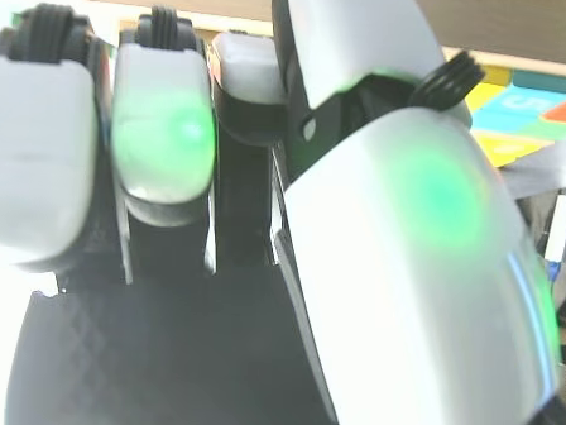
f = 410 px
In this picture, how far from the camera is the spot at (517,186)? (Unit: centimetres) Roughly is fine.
Looks like 55 cm.
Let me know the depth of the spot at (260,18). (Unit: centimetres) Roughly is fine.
I'd estimate 16 cm.
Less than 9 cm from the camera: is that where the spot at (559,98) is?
No
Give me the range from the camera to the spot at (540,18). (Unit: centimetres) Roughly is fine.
I'd estimate 16 cm.
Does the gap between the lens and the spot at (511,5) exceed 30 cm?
No
